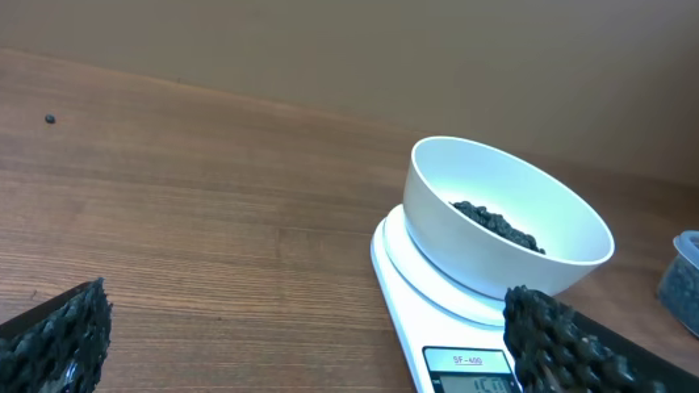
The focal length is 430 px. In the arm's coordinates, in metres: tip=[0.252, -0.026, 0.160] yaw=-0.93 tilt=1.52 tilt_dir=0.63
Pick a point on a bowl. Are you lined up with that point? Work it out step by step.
Bowl: pixel (488, 254)
Where the gripper would land if it went straight down: below the image
Error right in the image: about 0.144 m
Error up in the image: about 0.155 m
Image right, in the arm's axes = (cos(yaw), sin(yaw)) = (cos(-0.93), sin(-0.93)) = (0.598, -0.802)
Image up, in the arm's axes = (-sin(yaw), cos(yaw)) = (0.802, 0.598)
Move = error right * image right + error up * image up = 0.144 * (0.598, -0.802) + 0.155 * (0.802, 0.598) = (0.210, -0.023) m
Goal = tip + move = (0.252, -0.026) + (0.210, -0.023) = (0.462, -0.049) m
Length of the move = sqrt(0.210^2 + (-0.023)^2) = 0.211 m
Lined up (within 0.02 m)? 0.211 >= 0.02, so no
